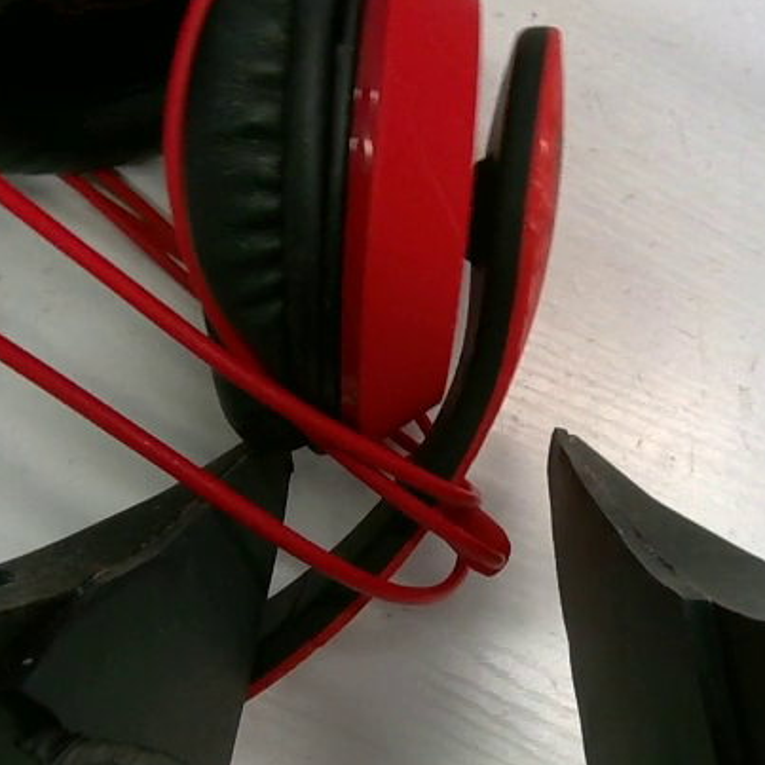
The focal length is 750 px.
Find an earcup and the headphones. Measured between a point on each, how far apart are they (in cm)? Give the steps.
Earcup: at (272, 73), depth ≈ 9.7 cm
Headphones: at (306, 111), depth ≈ 9.6 cm
Gap across the image ≈ 0.7 cm
Depth gap = 9.7 − 9.6 = 0.1 cm
Total distance = √(gap across the image² + depth gap²) = √(0.7² + 0.1²) = 0.7 cm
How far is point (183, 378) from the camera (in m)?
0.170
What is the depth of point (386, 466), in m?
0.119
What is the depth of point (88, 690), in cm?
6.8
